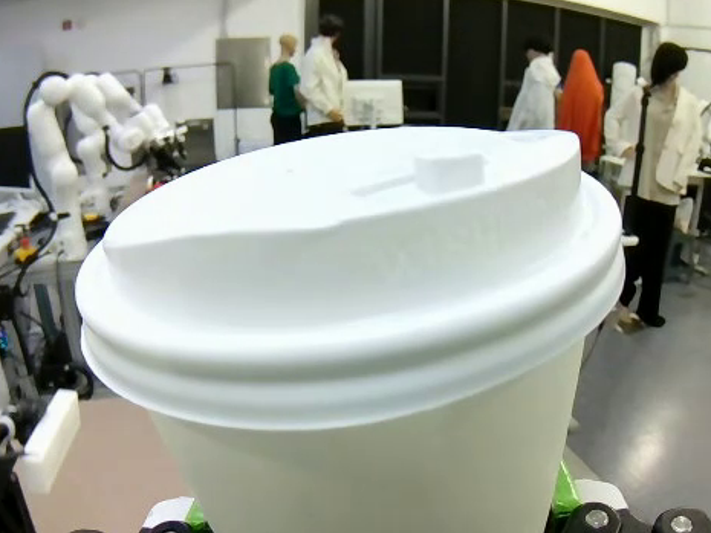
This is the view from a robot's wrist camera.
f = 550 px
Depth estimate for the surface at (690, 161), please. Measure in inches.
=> Approximately 107.7 inches.
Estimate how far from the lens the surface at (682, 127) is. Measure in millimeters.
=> Approximately 2632 millimeters.
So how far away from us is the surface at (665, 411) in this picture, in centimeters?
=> Approximately 231.4 centimeters.
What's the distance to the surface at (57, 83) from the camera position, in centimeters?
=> Approximately 182.5 centimeters.
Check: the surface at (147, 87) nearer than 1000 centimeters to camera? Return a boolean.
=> True
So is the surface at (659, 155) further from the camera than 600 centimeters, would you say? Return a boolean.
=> False
